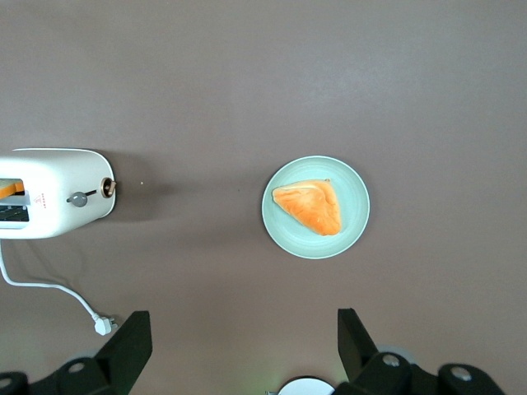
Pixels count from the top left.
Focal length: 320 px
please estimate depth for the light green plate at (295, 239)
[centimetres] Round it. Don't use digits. sixty-two centimetres
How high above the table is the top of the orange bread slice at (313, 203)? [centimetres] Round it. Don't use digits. four centimetres
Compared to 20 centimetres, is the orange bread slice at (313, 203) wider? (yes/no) no
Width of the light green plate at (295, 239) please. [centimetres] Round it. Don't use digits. twenty centimetres
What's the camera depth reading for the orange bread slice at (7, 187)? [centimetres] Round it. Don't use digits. forty-eight centimetres
